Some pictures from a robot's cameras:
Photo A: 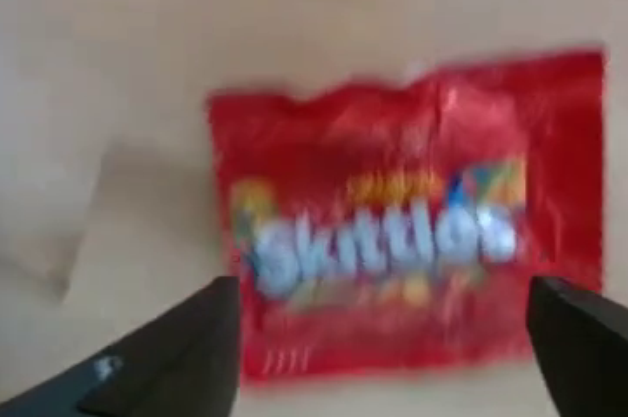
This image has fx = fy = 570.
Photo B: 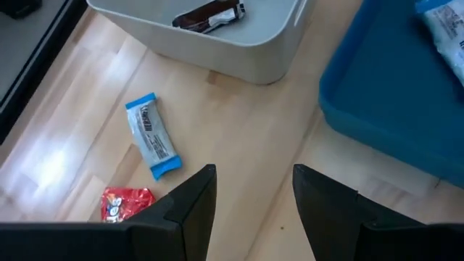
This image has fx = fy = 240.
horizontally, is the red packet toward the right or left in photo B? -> left
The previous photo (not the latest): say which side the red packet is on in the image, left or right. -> right
